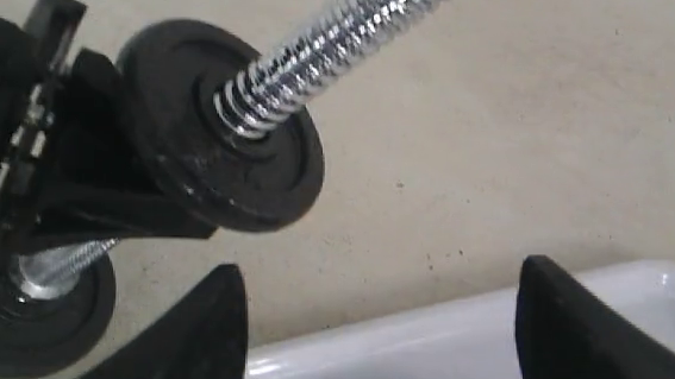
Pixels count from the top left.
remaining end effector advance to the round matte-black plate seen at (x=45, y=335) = 5.1 inches
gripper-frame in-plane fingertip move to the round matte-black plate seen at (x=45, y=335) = 6.2 inches left / 4.3 inches down
